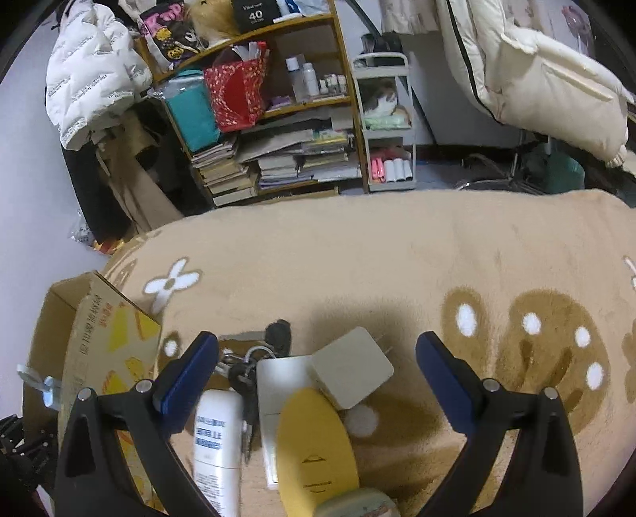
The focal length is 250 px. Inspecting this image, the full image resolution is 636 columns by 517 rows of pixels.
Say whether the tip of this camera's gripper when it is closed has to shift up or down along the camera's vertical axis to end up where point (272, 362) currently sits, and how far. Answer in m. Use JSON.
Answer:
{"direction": "down", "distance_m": 0.039}

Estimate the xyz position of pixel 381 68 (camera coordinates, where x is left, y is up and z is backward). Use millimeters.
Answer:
(-202, 621, -580)

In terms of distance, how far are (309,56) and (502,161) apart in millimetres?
1084

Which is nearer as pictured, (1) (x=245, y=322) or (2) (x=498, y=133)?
(1) (x=245, y=322)

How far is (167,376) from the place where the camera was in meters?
0.069

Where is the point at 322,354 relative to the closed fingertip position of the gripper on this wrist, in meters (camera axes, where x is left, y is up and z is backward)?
(-0.002, -0.024, -0.027)

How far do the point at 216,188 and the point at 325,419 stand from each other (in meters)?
1.015

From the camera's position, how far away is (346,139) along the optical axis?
0.847 metres

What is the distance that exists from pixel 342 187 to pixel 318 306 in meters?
0.866

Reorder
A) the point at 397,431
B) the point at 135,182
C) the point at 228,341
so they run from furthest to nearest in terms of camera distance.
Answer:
1. the point at 135,182
2. the point at 228,341
3. the point at 397,431

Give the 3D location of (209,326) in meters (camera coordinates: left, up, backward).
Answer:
(0.110, -0.064, -0.227)

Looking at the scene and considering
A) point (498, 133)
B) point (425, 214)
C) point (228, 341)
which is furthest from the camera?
point (498, 133)

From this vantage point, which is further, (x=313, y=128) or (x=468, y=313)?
(x=313, y=128)

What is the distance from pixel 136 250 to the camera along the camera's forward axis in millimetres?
389

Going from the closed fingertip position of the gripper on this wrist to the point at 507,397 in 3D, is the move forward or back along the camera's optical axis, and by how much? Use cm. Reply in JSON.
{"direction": "back", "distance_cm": 7.5}

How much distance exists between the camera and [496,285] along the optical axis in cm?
18.8

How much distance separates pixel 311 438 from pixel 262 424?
1.54 inches

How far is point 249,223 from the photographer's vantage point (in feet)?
1.077

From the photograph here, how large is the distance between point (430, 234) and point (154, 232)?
1.584ft

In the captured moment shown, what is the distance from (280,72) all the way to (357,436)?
1.060m

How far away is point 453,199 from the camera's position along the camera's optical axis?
279mm

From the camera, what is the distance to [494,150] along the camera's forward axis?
0.957m

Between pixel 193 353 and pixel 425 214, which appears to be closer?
pixel 193 353

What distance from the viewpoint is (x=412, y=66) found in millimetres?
738

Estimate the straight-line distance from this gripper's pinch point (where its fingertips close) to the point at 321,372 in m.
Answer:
0.039

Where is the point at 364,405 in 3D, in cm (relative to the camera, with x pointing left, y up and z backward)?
(-3.5, -10.5, -15.9)

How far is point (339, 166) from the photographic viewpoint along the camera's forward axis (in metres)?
0.936
